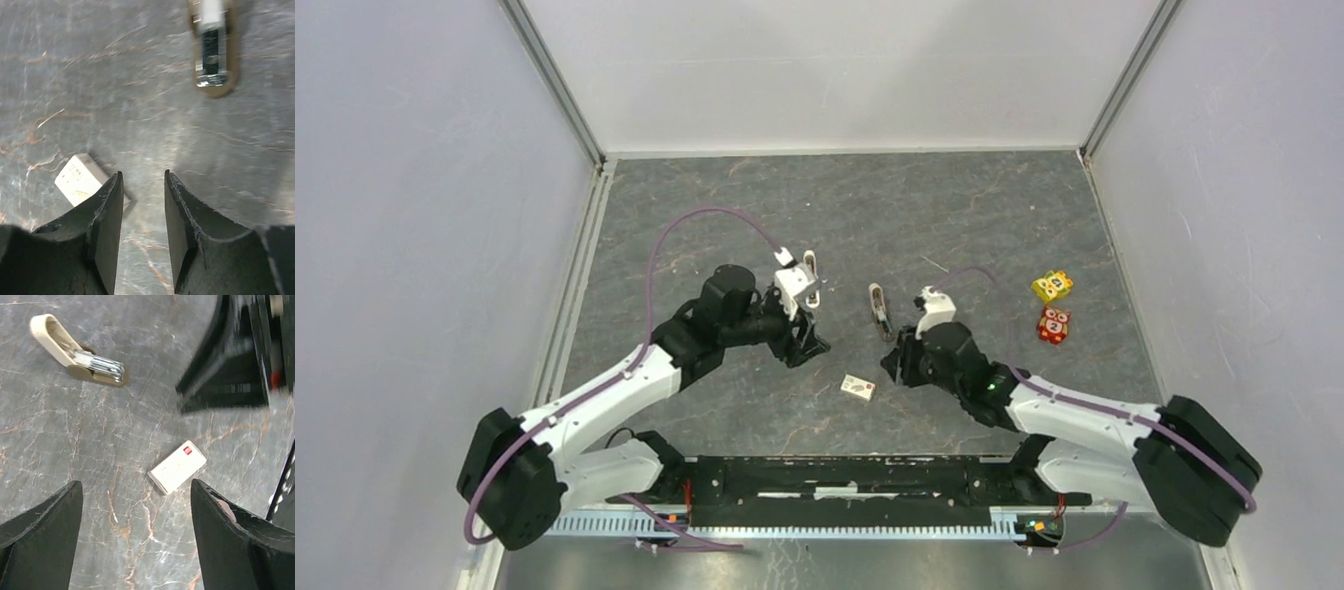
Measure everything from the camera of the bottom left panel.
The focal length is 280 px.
the metal channel located at (77, 356) left or right of hand: Left.
